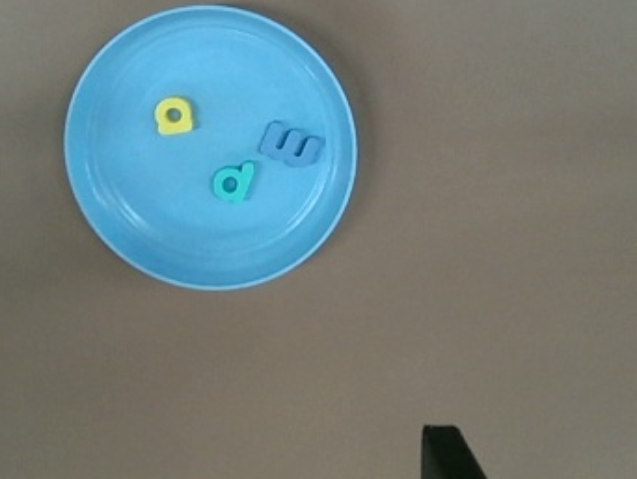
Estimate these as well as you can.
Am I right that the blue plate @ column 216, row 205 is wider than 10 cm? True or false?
true

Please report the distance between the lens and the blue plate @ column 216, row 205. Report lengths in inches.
20.4

